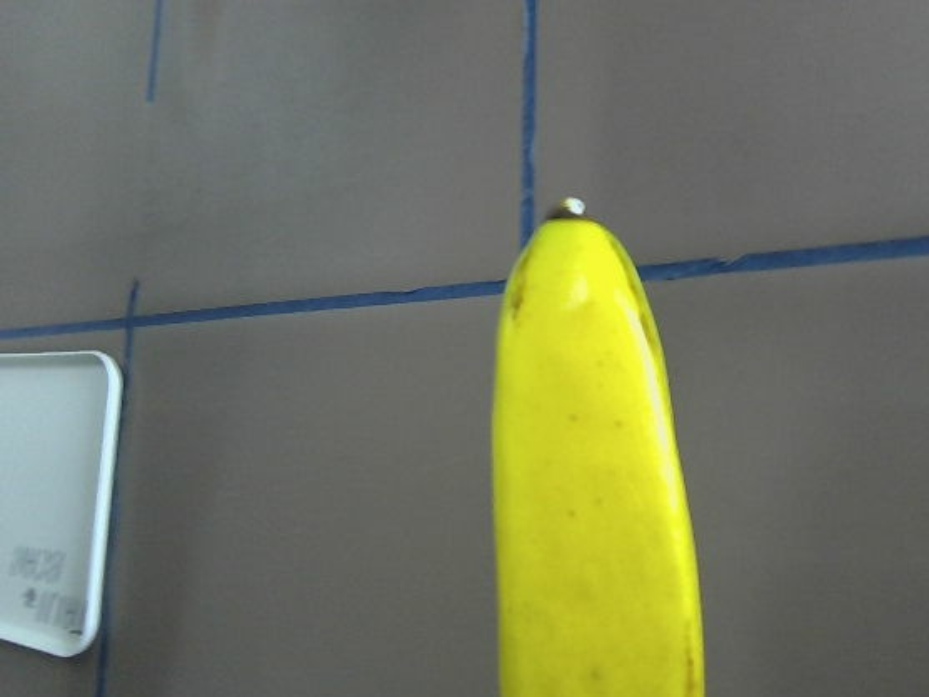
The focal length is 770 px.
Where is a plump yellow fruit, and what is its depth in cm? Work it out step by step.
Pixel: (597, 592)
Edge pixels: (494, 507), (685, 500)
Size in the image = √((685 − 494)² + (507 − 500)²) = 191 px
True size ≈ 3.6 cm
Distance from the camera = focal length × true size / size in the image = 770 × 3.6 / 191 = 14.5 cm
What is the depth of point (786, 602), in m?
0.404
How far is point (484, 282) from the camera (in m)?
0.516
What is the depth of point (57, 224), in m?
0.761
